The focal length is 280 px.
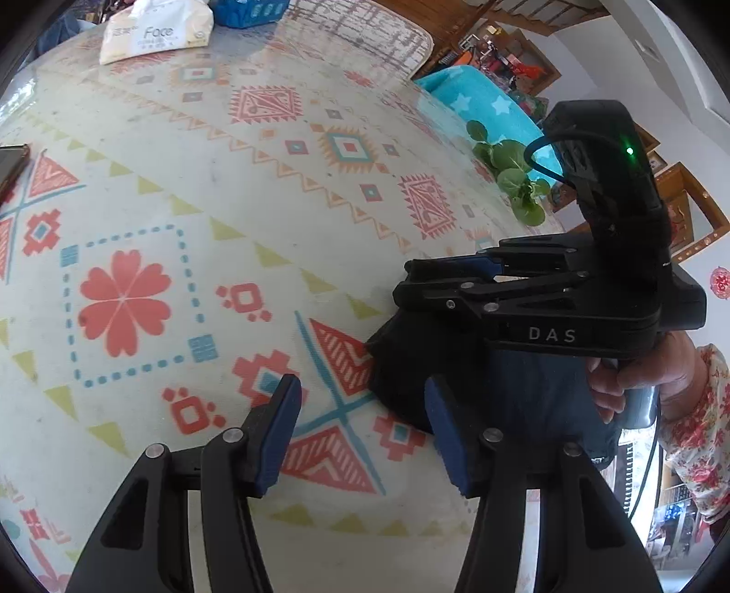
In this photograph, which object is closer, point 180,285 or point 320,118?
point 180,285

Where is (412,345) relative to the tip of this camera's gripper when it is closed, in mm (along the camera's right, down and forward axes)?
(28, -13, 28)

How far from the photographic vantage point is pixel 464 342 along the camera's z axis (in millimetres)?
173

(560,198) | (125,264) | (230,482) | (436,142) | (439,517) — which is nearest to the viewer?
(230,482)

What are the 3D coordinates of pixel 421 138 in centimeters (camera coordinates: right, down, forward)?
(7.8, -22.5, 32.1)

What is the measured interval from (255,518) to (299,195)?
0.191 metres

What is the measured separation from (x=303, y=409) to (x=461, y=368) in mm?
100

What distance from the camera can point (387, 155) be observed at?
0.837ft

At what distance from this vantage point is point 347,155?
0.221 m

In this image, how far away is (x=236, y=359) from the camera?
0.395 feet

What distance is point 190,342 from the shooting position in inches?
4.38

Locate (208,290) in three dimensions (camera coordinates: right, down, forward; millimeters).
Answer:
(-77, -8, 124)

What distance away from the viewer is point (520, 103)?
1850 millimetres

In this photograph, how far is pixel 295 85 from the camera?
0.231m

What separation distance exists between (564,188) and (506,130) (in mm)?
3239

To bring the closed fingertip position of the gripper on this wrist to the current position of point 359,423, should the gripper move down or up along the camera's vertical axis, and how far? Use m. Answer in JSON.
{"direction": "down", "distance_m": 0.027}

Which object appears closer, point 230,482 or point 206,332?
point 230,482

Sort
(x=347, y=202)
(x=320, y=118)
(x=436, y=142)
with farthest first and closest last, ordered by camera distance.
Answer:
(x=436, y=142) > (x=320, y=118) > (x=347, y=202)

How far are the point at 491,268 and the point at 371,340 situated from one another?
9.0 cm

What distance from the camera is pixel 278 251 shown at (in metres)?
0.153

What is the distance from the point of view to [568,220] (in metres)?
2.435

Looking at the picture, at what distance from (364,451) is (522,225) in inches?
17.16

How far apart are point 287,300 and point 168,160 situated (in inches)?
4.98

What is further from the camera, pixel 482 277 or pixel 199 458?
pixel 482 277

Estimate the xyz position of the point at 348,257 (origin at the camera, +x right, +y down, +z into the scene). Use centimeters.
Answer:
(-1.0, -3.2, 17.8)

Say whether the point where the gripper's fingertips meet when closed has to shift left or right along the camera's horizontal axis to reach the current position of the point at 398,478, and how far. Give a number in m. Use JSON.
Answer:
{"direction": "right", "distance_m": 0.020}

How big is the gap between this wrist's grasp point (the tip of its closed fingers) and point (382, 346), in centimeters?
2.6
